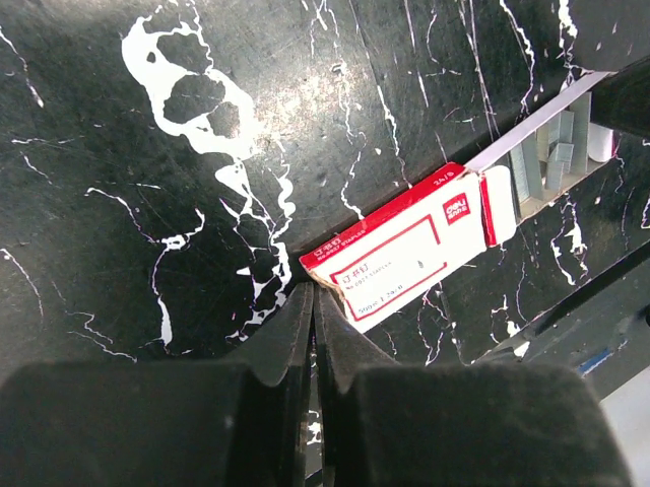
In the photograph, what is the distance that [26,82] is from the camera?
93mm

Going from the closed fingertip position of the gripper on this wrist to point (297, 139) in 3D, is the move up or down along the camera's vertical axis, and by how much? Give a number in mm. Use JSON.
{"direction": "up", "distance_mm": 52}

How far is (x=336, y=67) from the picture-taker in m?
0.119

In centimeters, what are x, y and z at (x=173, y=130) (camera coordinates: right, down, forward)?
(-4.0, -3.2, 11.0)

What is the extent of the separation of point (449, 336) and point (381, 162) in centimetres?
10.3

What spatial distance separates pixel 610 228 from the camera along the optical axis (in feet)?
0.681

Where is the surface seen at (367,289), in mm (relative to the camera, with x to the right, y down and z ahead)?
(18, 16, 146)

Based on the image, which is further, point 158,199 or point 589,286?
point 589,286

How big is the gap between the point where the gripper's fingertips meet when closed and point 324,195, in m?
0.038

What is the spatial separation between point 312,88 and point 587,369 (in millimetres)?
274

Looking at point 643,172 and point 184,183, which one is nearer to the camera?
point 184,183

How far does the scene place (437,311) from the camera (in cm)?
18.5

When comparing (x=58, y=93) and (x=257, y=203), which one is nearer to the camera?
(x=58, y=93)

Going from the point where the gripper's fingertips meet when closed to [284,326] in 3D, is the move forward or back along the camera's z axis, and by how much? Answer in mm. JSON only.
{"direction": "back", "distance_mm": 49}

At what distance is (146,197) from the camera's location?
0.377ft

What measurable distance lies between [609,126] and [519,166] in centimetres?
3.6

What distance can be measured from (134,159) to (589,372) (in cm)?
31.1

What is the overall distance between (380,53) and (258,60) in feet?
0.126

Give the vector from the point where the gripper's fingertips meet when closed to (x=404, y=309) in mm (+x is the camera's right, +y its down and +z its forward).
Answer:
(40, 10, 27)

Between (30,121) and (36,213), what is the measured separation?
2.4cm

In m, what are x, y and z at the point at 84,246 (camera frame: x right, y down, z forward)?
(-0.067, 0.000, 0.114)

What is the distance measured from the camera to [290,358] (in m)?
0.080

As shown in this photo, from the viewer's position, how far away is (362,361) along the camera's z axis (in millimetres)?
80

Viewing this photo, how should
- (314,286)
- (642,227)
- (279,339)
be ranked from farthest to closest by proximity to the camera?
(642,227) → (314,286) → (279,339)

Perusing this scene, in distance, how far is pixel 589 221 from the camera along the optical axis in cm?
19.8

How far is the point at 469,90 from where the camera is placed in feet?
0.457

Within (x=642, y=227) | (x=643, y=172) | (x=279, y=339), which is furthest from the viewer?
(x=642, y=227)
